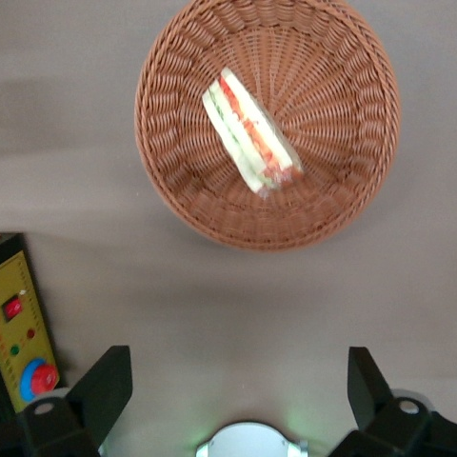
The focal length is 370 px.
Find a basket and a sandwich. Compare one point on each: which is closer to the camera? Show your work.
Basket: pixel (344, 190), depth ~ 45.7 cm
Sandwich: pixel (249, 134), depth ~ 37.0 cm
Compare the depths: 37.0 < 45.7
Closer to the camera: sandwich
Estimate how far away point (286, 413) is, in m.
0.641
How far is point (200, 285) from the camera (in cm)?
54.5
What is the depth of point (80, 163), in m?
0.477
